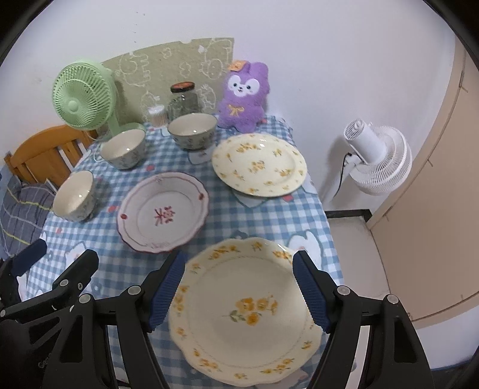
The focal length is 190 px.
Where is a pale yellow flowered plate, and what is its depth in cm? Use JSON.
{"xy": [262, 165], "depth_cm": 41.4}
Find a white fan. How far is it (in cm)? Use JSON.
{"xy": [380, 165], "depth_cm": 48.3}
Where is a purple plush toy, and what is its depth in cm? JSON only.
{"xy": [247, 87], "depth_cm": 42.5}
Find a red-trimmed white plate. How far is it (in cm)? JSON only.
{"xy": [165, 209], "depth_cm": 32.9}
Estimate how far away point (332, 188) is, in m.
0.69
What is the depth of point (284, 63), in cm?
43.5
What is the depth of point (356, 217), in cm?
120.4
